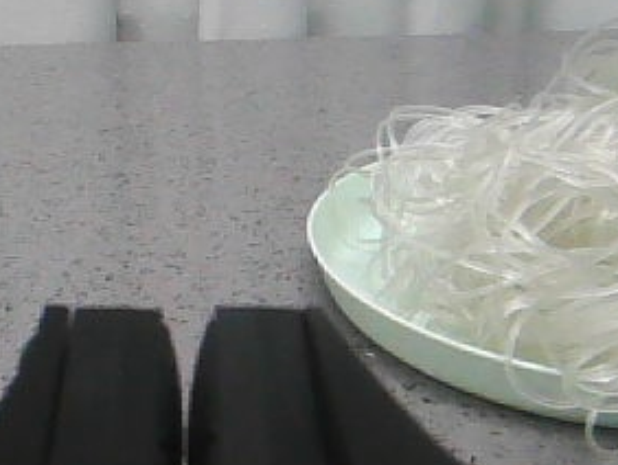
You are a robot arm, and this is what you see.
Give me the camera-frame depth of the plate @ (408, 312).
12.8 inches
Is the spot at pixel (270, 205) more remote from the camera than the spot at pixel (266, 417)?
Yes
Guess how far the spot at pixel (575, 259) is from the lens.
11.6 inches
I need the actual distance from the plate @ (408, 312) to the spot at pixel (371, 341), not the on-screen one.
0.8 inches
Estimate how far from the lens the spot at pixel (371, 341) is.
13.3 inches
